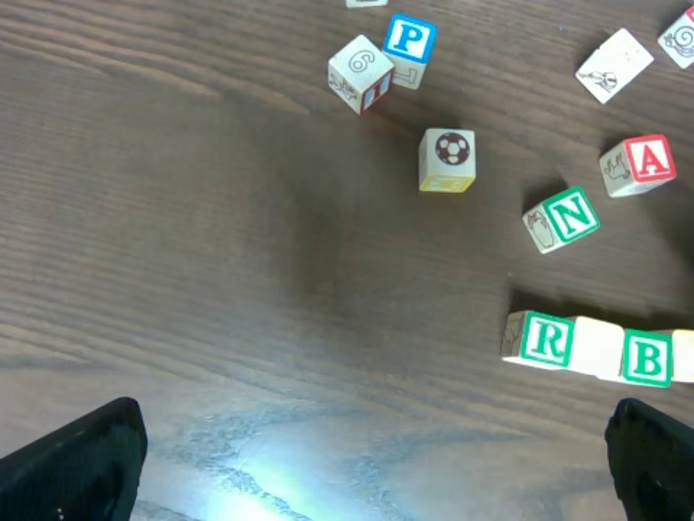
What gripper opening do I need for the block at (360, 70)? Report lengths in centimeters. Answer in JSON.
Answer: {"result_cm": 3.8}
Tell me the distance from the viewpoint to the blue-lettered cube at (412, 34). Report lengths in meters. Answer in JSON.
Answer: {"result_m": 0.296}
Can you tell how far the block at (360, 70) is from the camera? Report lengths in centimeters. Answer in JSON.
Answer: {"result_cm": 28.9}
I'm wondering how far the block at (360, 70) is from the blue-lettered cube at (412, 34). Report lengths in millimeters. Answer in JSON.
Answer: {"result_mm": 43}
